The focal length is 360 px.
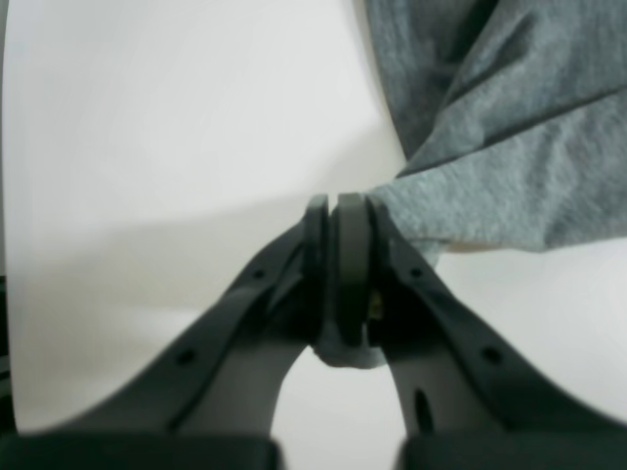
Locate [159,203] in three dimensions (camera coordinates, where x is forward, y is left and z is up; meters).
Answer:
(0.277, 0.114, 0.023)

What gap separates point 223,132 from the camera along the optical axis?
261 millimetres

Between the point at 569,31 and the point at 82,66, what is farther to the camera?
the point at 82,66

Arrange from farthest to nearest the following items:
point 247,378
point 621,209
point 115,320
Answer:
point 115,320
point 621,209
point 247,378

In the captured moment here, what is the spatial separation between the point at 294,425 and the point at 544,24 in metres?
0.279

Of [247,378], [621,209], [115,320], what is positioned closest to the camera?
[247,378]

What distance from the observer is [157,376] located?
6.0 centimetres

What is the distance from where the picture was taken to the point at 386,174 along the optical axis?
0.218 m

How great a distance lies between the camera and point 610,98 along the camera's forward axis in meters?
0.174

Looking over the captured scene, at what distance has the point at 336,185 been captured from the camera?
229mm

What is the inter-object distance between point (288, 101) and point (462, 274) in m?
0.160

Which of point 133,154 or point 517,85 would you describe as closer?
point 517,85

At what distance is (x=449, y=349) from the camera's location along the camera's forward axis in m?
0.062

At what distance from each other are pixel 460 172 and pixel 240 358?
16.2cm

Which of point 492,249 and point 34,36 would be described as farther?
point 34,36

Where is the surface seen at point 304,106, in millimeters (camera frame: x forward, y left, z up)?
(239, 5, 86)

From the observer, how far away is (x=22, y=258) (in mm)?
321

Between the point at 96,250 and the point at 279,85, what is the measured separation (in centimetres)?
19.3

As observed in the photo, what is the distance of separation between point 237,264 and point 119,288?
0.344 ft

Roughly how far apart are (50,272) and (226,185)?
17.6cm

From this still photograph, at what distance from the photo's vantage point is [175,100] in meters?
0.276

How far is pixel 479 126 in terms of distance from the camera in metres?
0.193

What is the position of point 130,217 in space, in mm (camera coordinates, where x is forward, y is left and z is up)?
(286, 139, 13)
